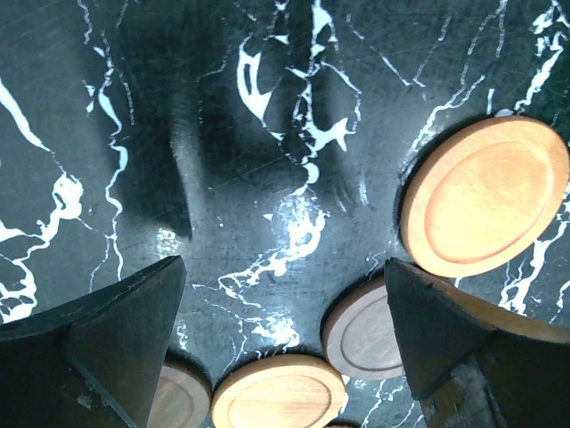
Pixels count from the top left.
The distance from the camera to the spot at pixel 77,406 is 7.6 cm.
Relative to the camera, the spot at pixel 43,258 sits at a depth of 15.4 cm.
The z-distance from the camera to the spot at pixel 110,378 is 8.9 cm.
